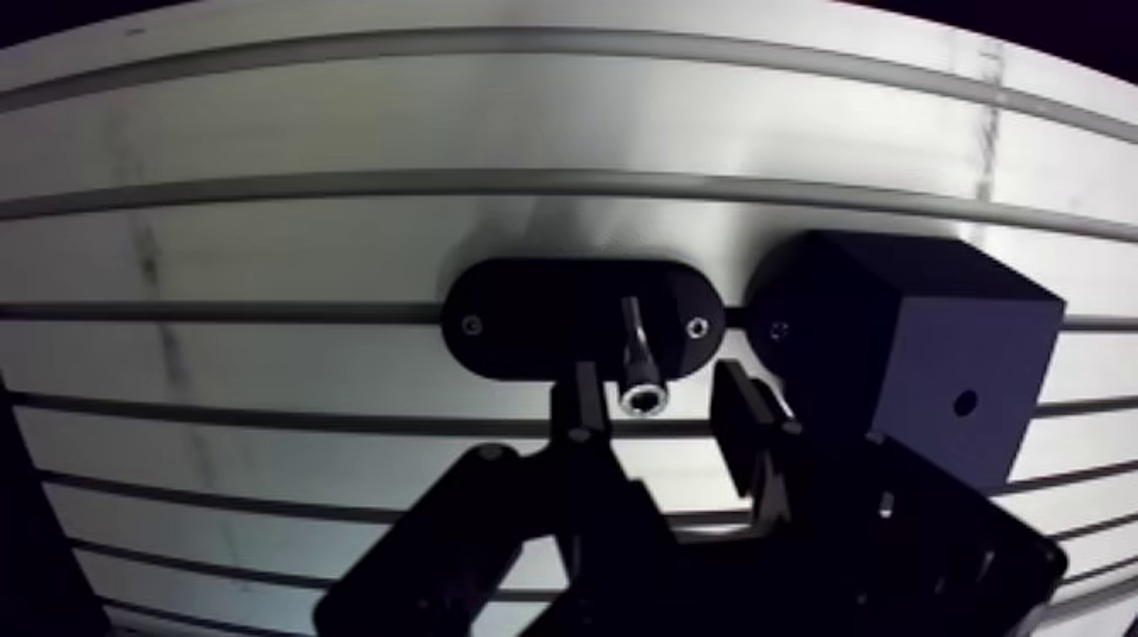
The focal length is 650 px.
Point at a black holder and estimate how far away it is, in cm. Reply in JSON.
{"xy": [515, 322], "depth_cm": 22.6}
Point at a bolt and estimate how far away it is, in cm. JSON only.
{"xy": [639, 363], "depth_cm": 18.5}
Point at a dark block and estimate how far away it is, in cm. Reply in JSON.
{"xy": [906, 348], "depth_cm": 17.2}
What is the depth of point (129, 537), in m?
0.294
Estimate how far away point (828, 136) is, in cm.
21.5
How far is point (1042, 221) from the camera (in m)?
0.231
